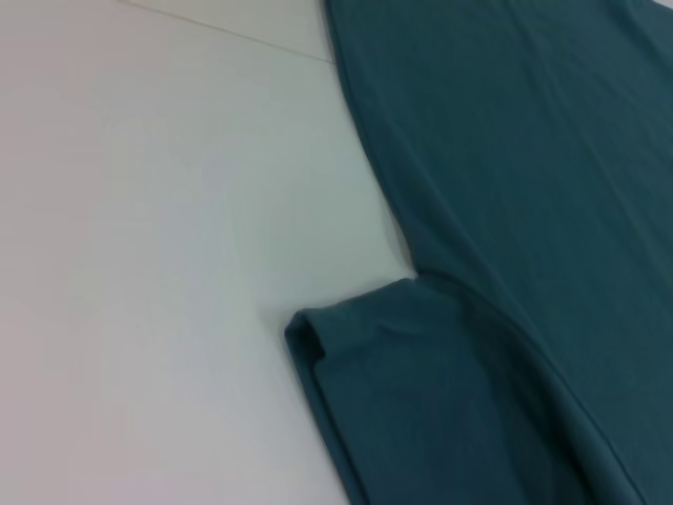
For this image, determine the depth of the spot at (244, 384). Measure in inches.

8.4 inches

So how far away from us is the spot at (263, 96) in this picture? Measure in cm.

31.6 centimeters

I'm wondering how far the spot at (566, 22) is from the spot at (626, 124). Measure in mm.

133 millimeters

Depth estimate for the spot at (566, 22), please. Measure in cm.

55.1 centimeters

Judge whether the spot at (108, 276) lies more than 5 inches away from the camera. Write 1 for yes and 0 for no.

1

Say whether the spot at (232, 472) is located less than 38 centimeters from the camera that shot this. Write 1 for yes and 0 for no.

1

